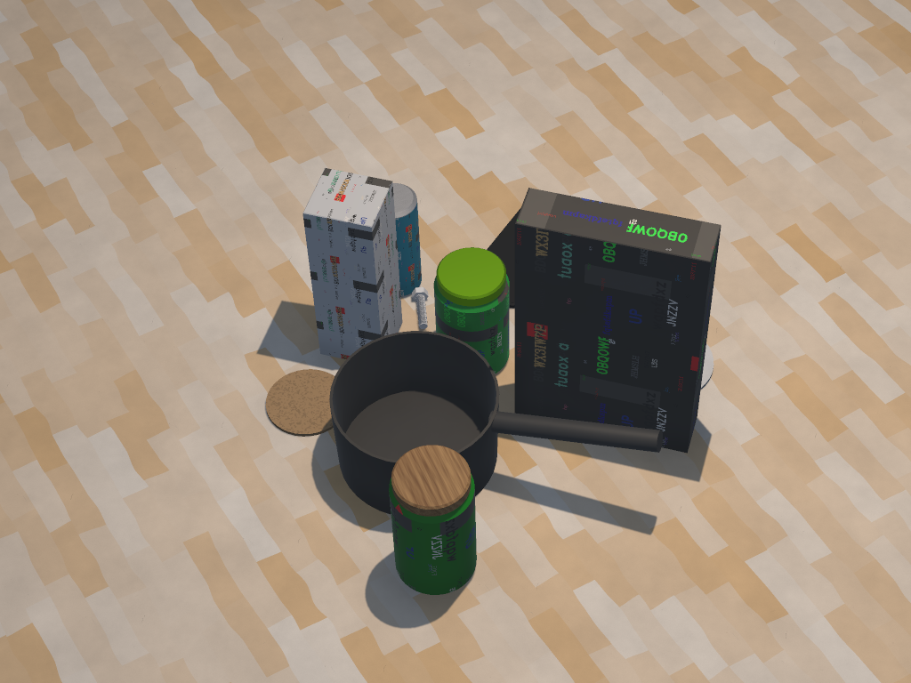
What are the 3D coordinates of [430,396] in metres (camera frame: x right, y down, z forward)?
(-0.027, 0.058, 1.948)

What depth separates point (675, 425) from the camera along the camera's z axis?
186.7 centimetres

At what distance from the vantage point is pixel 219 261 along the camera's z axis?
2087 millimetres

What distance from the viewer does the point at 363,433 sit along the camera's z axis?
191.8 centimetres

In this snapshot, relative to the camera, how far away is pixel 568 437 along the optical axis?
1788 millimetres

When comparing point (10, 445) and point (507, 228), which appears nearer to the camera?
point (10, 445)

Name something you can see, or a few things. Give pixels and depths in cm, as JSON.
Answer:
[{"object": "box", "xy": [352, 261], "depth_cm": 185.9}, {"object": "bolt", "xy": [420, 301], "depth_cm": 202.5}]

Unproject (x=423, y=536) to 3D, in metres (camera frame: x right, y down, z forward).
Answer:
(-0.029, 0.182, 1.710)

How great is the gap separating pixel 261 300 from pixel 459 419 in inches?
11.11

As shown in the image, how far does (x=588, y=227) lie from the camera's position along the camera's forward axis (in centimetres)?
170.5

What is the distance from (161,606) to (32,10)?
0.943 meters

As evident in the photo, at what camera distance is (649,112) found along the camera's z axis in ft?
7.312

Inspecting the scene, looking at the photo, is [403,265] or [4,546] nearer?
[4,546]

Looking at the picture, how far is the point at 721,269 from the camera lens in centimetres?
206.0

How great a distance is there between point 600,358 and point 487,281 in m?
0.147

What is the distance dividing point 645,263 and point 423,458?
10.81 inches

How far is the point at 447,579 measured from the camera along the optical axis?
5.802 feet
